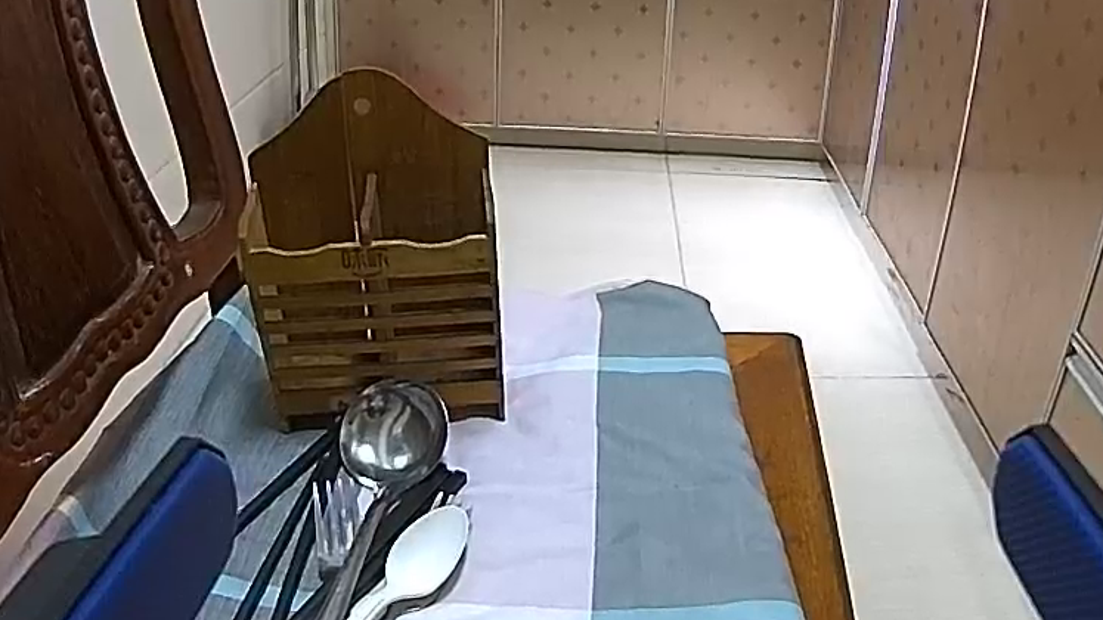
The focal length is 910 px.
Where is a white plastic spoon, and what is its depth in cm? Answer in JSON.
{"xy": [420, 564], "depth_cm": 40.9}
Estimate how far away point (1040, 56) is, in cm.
101.7
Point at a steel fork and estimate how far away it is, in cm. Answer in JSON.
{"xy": [335, 524], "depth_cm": 44.3}
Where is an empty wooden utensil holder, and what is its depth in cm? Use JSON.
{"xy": [375, 288], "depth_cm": 48.2}
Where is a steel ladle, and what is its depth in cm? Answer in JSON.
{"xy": [387, 424], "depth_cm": 48.2}
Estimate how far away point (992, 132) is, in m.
1.15
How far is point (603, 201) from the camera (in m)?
1.87
